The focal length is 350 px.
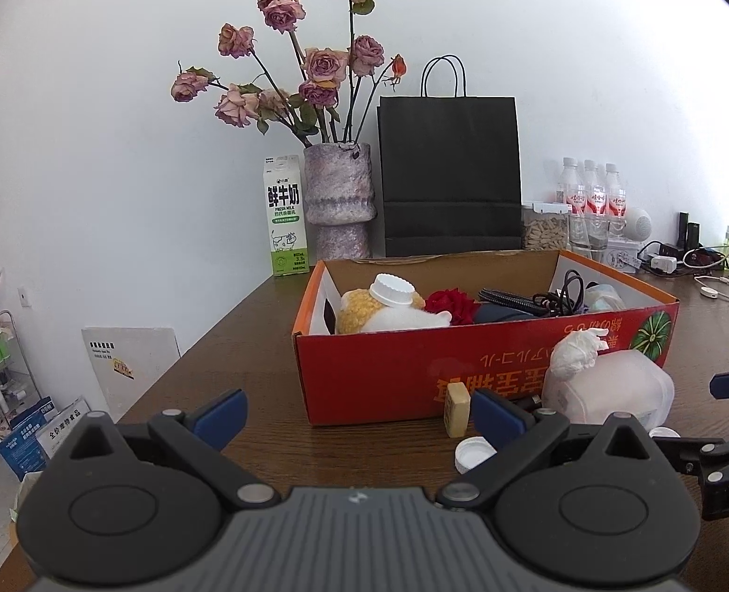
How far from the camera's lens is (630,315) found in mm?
213

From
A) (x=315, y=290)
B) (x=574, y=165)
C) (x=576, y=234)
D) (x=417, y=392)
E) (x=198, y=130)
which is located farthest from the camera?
(x=198, y=130)

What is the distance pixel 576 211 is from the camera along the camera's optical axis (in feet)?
2.035

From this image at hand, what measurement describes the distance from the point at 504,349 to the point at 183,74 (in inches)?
25.00

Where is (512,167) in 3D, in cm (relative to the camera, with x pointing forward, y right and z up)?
(56.1, 26.6, 23.1)

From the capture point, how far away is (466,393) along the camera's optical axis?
0.210 metres

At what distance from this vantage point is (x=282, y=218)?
2.108 ft

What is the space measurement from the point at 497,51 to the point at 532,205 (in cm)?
36.5

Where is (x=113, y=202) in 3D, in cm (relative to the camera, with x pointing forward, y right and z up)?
(75.1, -68.1, 26.0)

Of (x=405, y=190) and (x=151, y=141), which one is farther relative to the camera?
(x=151, y=141)

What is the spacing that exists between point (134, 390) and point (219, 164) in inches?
30.08

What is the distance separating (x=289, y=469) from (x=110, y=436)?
0.147m

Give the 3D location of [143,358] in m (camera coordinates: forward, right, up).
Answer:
(0.885, -0.658, -0.183)

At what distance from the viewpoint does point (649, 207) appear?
2.122ft

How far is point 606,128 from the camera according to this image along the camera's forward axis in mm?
608

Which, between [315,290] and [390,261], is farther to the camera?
[390,261]

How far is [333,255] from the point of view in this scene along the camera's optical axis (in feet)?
2.123

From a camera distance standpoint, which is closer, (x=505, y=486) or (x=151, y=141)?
(x=505, y=486)

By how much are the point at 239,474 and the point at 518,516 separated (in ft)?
0.183

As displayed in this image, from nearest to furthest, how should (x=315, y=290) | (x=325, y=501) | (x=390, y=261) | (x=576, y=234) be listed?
(x=325, y=501)
(x=315, y=290)
(x=390, y=261)
(x=576, y=234)

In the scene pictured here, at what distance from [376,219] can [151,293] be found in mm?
631

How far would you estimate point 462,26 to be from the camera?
0.576m

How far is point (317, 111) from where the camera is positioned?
0.543 metres
